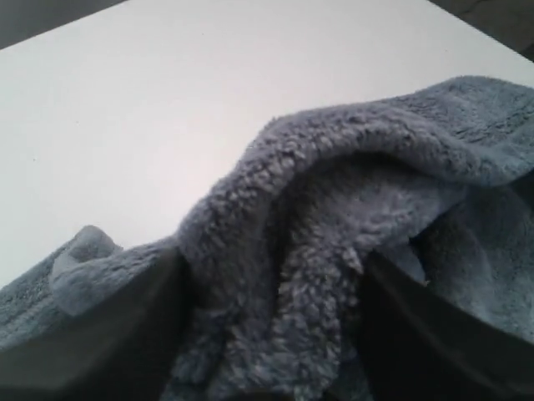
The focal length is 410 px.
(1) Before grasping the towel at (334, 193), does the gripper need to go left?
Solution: No
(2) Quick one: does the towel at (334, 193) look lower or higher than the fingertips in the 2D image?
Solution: Higher
